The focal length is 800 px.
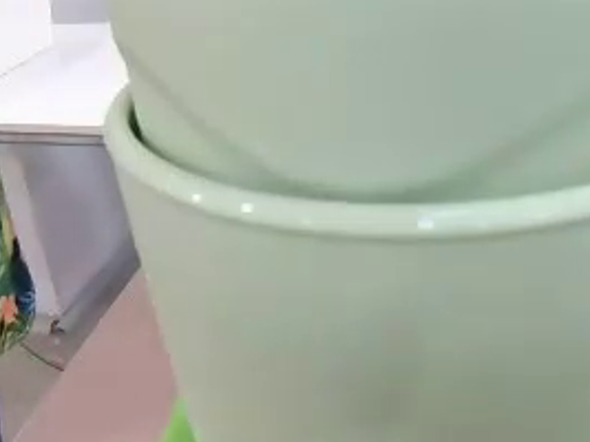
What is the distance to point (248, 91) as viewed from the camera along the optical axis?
6.9 cm

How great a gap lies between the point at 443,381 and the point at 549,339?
11 mm

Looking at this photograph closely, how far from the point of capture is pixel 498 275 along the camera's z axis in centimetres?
6.9

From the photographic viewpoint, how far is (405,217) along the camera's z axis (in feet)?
0.22

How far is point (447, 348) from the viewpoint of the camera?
0.07 metres

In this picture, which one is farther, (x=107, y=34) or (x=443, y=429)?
(x=107, y=34)

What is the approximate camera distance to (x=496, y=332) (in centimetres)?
7.2

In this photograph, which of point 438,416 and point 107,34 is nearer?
point 438,416

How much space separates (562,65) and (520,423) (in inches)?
1.47

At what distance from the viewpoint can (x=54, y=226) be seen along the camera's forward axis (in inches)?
89.81

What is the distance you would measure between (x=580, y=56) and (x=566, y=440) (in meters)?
0.04

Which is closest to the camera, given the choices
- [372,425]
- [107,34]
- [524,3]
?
[524,3]

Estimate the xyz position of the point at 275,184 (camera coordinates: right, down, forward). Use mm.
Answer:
(-2, -3, 73)

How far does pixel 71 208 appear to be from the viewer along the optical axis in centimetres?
237.3

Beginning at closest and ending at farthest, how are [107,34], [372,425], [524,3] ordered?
[524,3] < [372,425] < [107,34]

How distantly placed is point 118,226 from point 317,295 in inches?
103.65

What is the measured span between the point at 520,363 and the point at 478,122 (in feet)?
0.08

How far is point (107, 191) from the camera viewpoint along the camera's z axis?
2565 mm

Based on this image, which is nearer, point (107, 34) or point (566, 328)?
point (566, 328)

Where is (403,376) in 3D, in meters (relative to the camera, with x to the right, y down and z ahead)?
(0.010, 0.015, 0.076)

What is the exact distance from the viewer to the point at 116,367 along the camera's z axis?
64.4 centimetres

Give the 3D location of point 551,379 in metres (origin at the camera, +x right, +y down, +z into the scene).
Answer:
(0.025, 0.016, 0.076)
